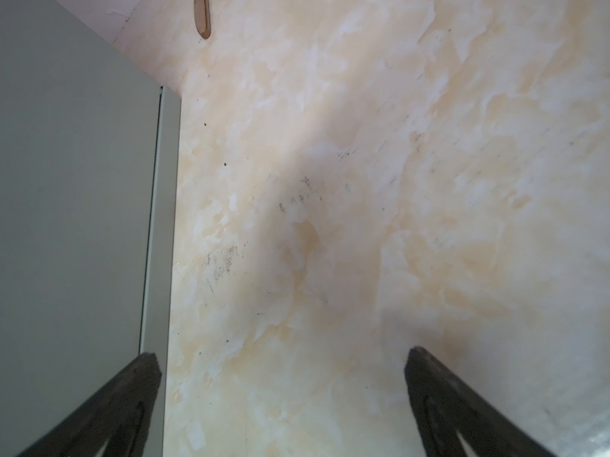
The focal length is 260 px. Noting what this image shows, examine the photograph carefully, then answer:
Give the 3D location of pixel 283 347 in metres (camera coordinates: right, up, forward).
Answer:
(-0.013, -0.063, 0.149)

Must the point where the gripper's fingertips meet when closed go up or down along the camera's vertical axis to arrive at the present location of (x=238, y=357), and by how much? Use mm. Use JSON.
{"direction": "down", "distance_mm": 28}

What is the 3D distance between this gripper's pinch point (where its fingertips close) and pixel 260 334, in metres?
0.064

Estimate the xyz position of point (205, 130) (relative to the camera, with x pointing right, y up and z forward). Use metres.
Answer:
(-0.089, 0.082, 0.217)

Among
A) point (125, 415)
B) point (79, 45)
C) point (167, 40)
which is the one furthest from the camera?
point (167, 40)

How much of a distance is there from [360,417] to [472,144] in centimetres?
13.3

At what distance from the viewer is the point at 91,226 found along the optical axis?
15.2cm

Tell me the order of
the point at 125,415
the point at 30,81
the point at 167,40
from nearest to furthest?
the point at 125,415
the point at 30,81
the point at 167,40

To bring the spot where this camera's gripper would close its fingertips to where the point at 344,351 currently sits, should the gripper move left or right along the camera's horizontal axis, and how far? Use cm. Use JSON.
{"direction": "right", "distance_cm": 3.0}

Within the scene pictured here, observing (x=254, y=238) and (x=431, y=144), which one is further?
(x=254, y=238)

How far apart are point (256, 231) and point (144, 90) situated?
0.161 metres

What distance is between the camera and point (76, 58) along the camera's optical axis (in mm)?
160

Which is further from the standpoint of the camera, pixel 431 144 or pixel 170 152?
pixel 170 152

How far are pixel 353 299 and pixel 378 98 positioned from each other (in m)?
0.111

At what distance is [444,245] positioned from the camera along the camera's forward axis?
0.127 meters

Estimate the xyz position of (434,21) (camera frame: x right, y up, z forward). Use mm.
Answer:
(74, 113, 151)

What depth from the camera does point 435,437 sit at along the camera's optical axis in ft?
0.284

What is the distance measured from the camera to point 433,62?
14.6 cm

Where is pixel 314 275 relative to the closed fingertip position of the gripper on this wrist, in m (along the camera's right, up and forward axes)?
(0.015, 0.021, 0.053)

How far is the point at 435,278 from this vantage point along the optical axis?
0.412 feet

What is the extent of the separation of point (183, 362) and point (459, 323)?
168mm

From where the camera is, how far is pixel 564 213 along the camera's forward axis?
113mm

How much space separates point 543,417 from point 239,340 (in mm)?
139

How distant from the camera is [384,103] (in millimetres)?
153

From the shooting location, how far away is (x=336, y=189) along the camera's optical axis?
155 mm

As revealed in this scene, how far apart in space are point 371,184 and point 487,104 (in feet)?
0.207
